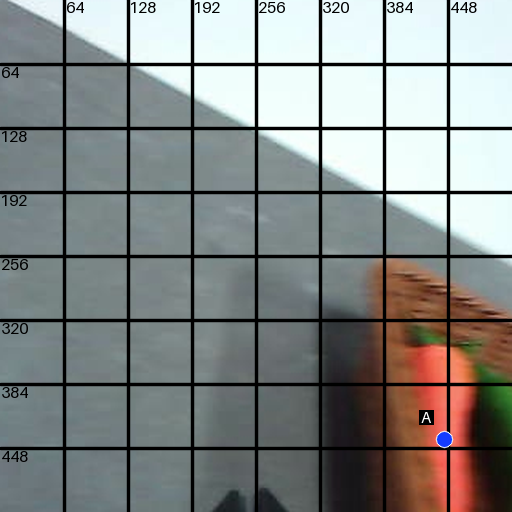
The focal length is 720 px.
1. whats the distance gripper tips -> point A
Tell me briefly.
Approximately 9.5 in.
